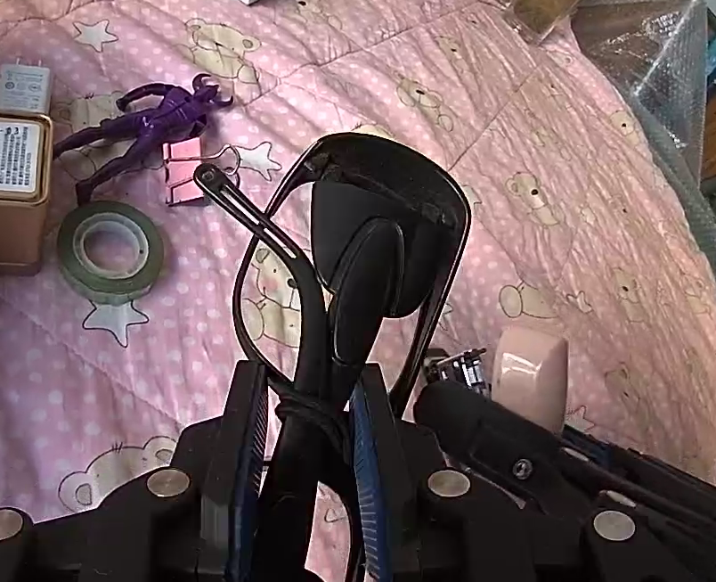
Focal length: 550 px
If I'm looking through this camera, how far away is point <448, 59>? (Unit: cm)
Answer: 49.2
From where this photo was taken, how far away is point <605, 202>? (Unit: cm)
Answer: 52.7
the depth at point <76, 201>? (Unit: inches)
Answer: 8.9
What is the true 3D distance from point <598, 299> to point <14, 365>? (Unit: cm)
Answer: 40.8
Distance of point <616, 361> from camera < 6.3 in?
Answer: Nope.
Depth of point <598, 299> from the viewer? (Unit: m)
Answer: 0.421
